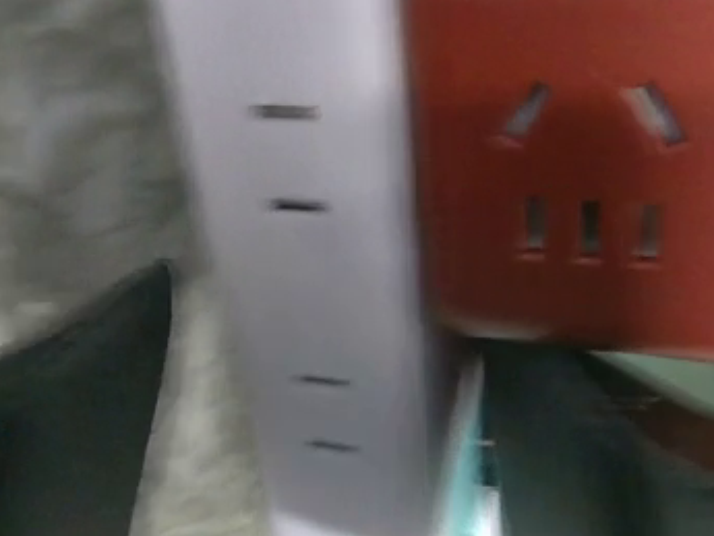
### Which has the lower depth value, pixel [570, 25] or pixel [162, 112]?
pixel [570, 25]

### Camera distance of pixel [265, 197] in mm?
103 mm

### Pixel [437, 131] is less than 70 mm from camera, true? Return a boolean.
false

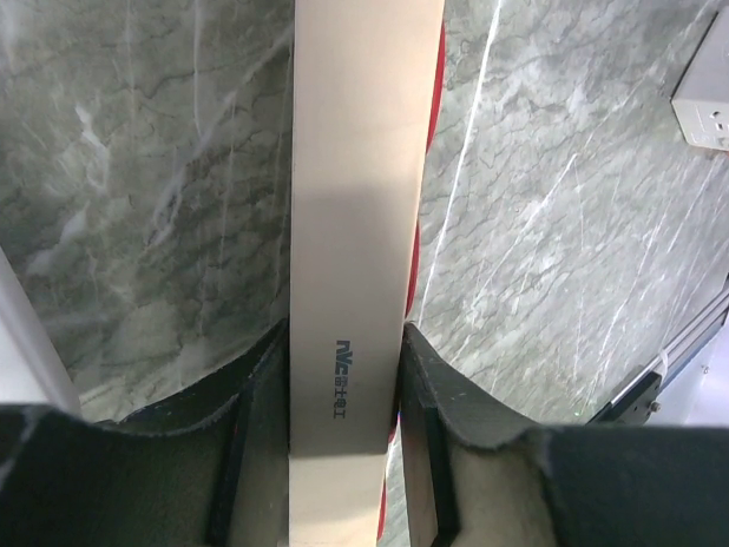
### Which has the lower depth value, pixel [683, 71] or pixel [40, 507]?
pixel [40, 507]

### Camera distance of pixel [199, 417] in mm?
73 mm

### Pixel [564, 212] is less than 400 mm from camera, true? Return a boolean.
true

